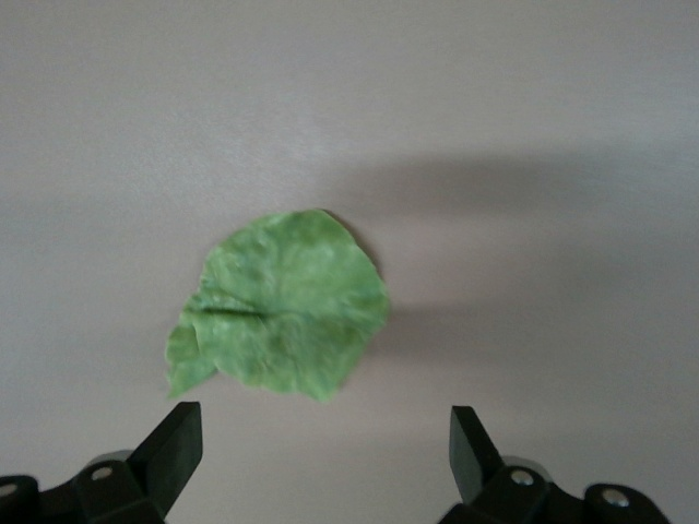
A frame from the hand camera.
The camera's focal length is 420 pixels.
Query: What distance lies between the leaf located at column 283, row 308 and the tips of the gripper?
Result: 0.105m
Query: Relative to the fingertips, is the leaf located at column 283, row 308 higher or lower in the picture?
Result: higher
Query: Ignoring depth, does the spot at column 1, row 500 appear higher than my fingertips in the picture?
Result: no
